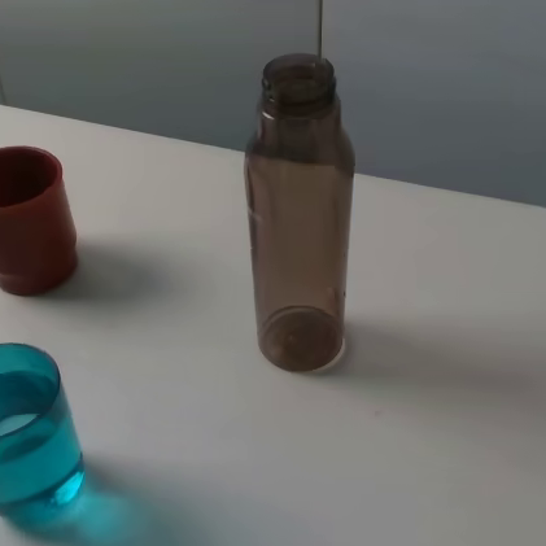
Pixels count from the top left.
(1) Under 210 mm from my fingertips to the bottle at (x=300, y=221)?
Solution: No.
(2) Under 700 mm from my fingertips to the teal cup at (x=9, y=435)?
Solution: Yes.
